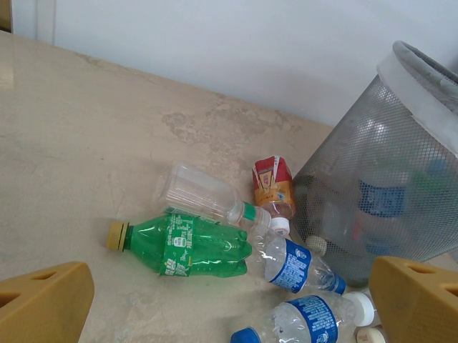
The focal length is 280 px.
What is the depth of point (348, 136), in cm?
37.0
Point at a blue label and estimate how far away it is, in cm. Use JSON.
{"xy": [313, 309], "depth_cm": 30.3}
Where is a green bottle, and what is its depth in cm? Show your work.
Position in the image: (177, 244)
Opposite edges: (107, 240), (251, 249)
Apparent size = sqrt((251 - 107)^2 + (249 - 240)^2) = 144 px
True size: about 15.8 cm
Distance from the camera = focal length * true size / apparent size = 280 * 15.8 / 144 = 30.7 cm
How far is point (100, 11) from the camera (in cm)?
50.1
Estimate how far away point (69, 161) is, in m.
0.355
